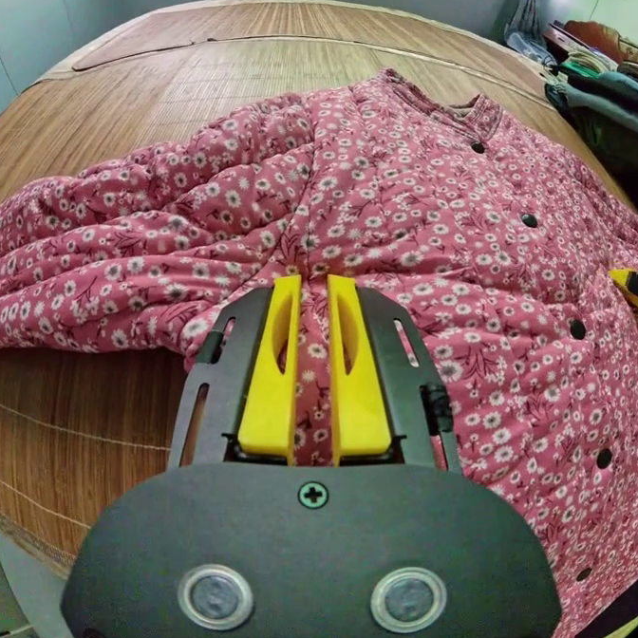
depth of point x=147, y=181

~166 millimeters.

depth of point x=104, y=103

~265 millimeters.

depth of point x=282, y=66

~312 millimeters.

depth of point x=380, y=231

~177 millimeters.

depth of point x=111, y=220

~156 millimeters.

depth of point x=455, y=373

~145 millimeters.

